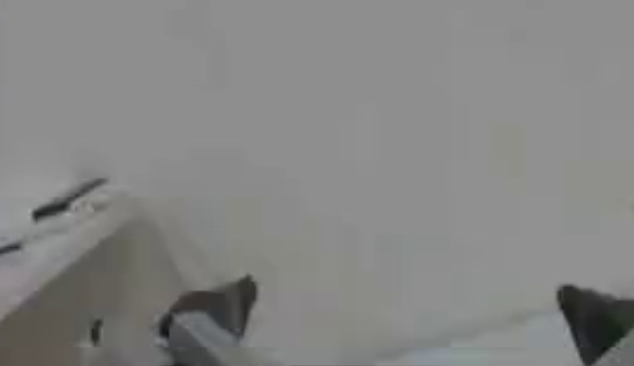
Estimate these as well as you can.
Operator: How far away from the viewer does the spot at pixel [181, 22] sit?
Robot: About 27.3 in
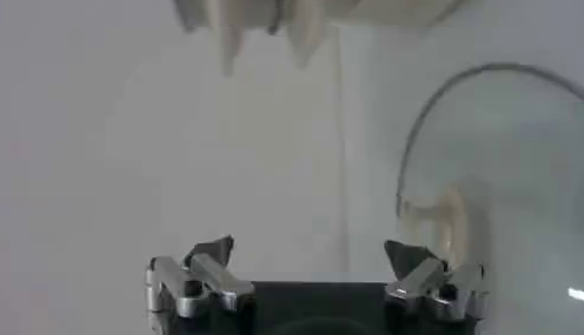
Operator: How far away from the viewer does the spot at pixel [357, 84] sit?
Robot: About 22.0 in
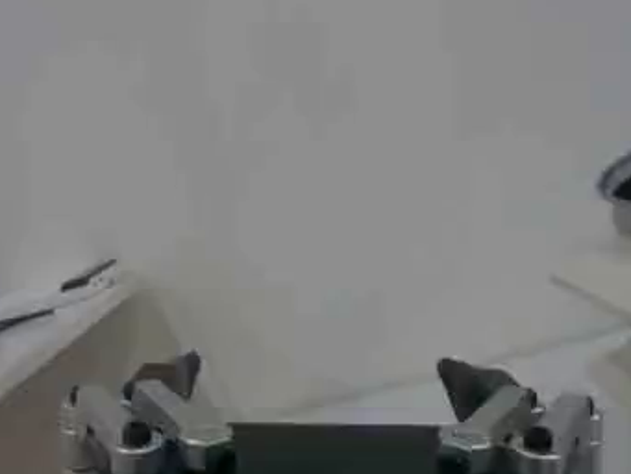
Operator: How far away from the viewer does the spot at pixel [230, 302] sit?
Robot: About 27.9 in
